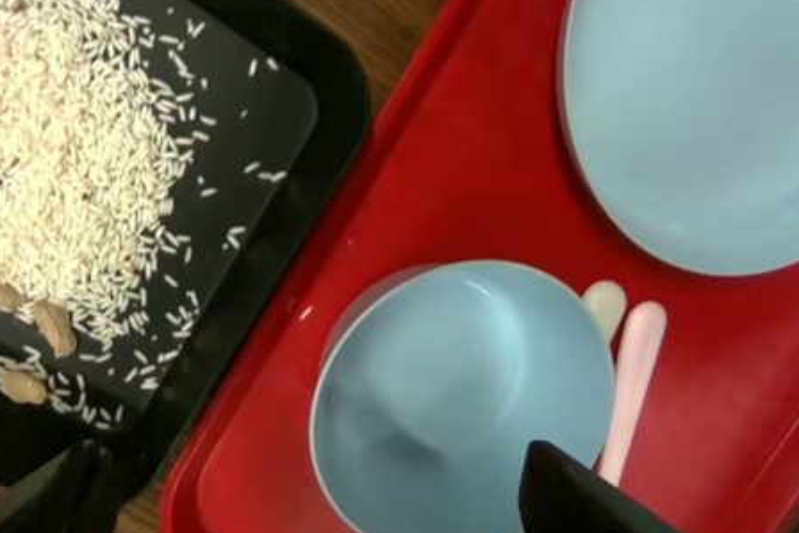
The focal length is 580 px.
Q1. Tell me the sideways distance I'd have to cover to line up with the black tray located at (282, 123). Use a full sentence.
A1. The left-right offset of the black tray located at (282, 123) with respect to the end effector is 1.4 centimetres left.

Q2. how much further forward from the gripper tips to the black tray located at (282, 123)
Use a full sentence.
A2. The remaining forward travel before the fingers are even with the black tray located at (282, 123) is 15.5 centimetres.

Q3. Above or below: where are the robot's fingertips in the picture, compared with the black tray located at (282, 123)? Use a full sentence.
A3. In the picture, the robot's fingertips are below the black tray located at (282, 123).

